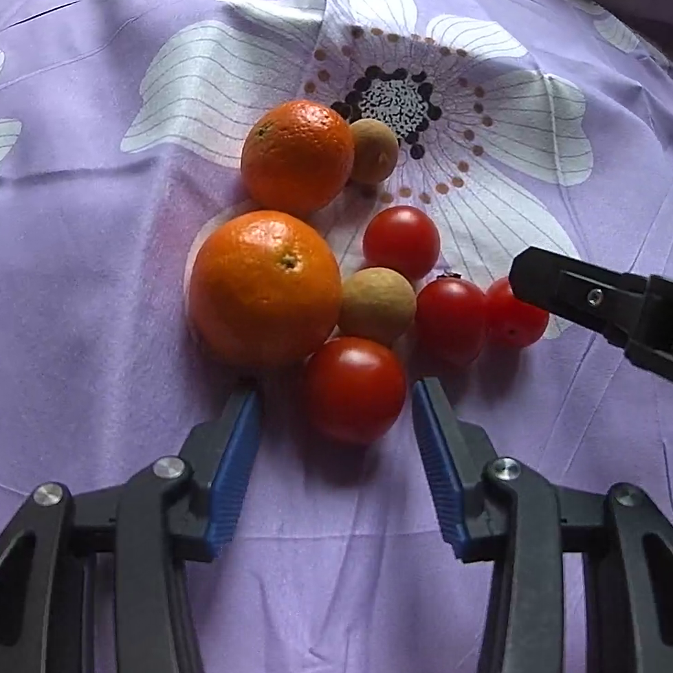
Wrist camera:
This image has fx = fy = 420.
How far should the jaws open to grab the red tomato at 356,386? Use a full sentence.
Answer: The physical width of the red tomato at 356,386 comes out to 30mm.
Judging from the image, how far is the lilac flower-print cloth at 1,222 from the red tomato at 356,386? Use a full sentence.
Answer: In the real scene, the lilac flower-print cloth at 1,222 and the red tomato at 356,386 are separated by 153mm, point to point.
